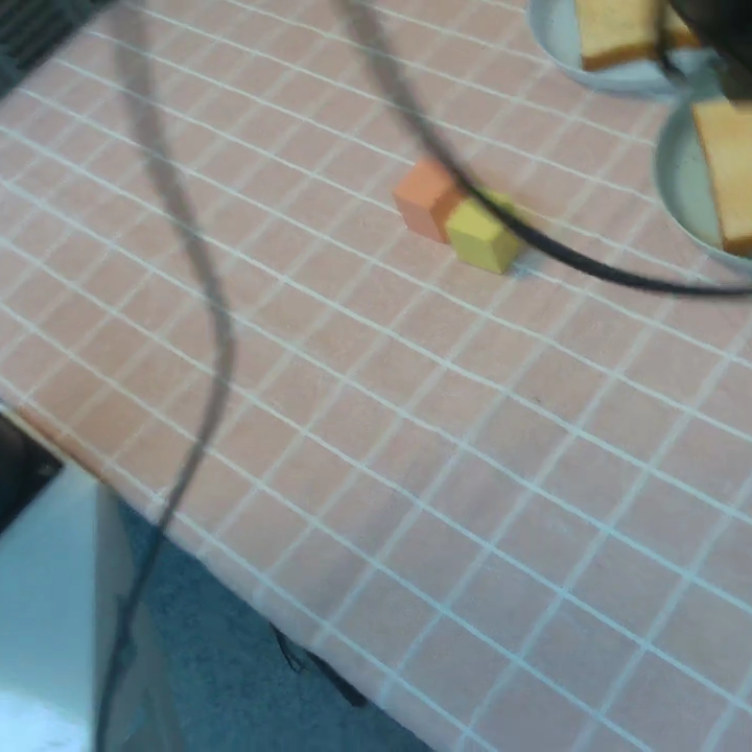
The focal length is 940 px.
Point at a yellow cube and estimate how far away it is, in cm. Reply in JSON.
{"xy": [486, 247], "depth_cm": 57.8}
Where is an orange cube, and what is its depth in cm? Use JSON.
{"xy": [425, 194], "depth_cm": 60.1}
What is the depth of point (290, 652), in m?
1.36
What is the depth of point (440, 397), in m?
0.56
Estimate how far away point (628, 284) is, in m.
0.56
